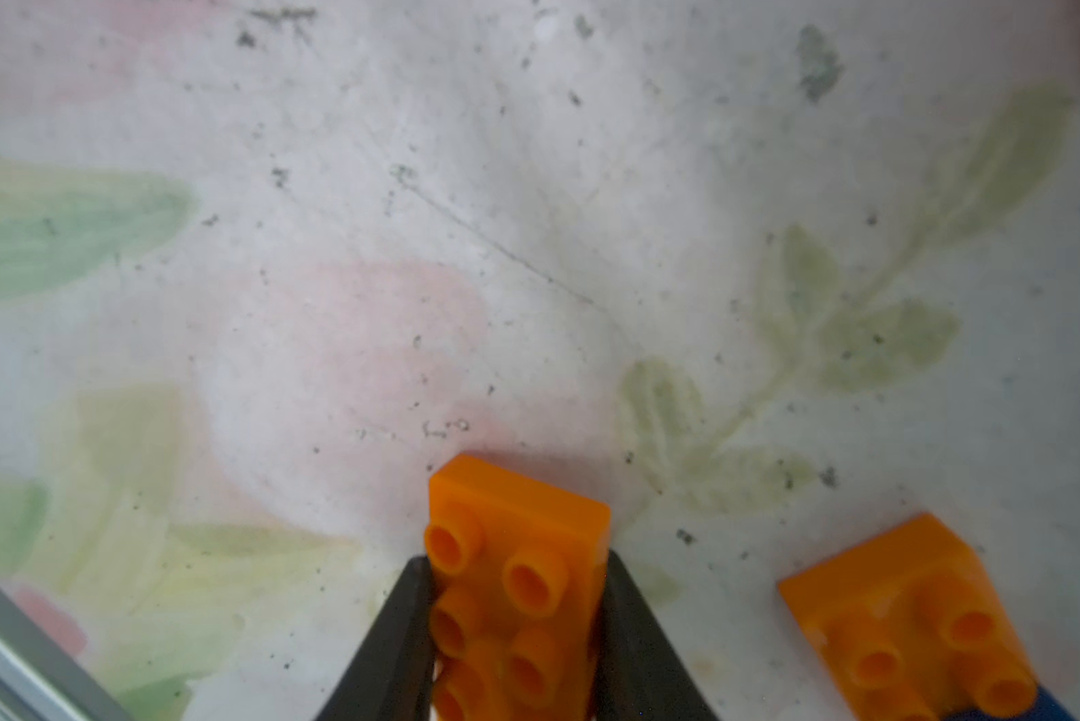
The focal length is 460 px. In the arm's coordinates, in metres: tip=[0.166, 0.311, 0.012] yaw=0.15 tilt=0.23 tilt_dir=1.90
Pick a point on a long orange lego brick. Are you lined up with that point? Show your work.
Long orange lego brick: pixel (520, 541)
Where the gripper would land: (508, 581)
Error right in the image ≈ 0.003 m
Error up in the image ≈ 0.019 m
Image right, in the arm's axes = (cos(yaw), sin(yaw)) = (cos(0.15), sin(0.15)) = (0.989, 0.149)
Image up, in the arm's axes = (-sin(yaw), cos(yaw)) = (-0.149, 0.989)
Move = error right * image right + error up * image up = 0.003 * (0.989, 0.149) + 0.019 * (-0.149, 0.989) = (0.000, 0.019) m
Target = tip + move = (0.166, 0.311) + (0.000, 0.019) = (0.166, 0.330) m
Distance to move = sqrt(0.000^2 + 0.019^2) = 0.019 m
Lined up (within 0.02 m)? 0.019 < 0.02, so yes
